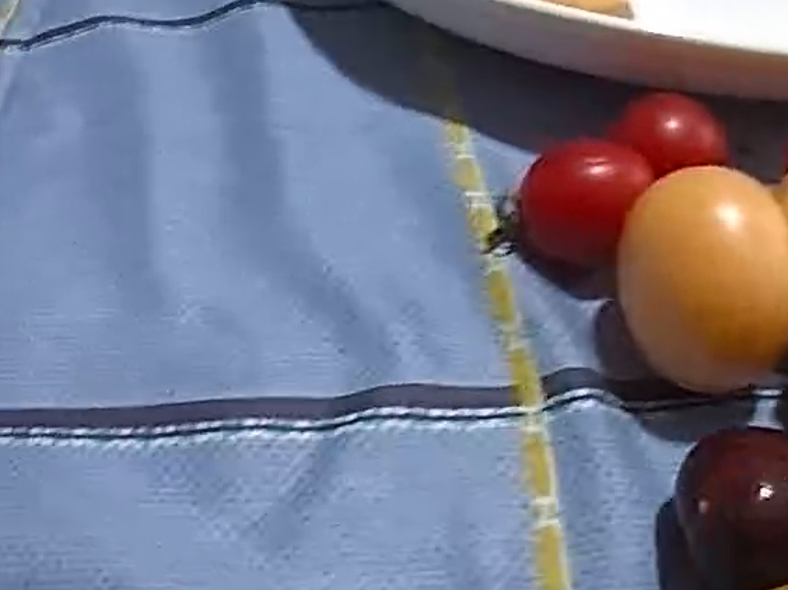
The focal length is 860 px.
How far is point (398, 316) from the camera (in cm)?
18.6
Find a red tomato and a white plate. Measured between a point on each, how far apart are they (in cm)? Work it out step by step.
Red tomato: pixel (574, 195), depth ≈ 17.9 cm
White plate: pixel (692, 51), depth ≈ 19.4 cm
Difference in the image plane ≈ 5.4 cm
Depth difference = 19.4 − 17.9 = 1.5 cm
Straight-line distance = √(difference in the image plane² + depth difference²) = √(5.4² + 1.5²) = 5.6 cm
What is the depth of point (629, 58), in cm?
20.4
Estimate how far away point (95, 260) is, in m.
0.20
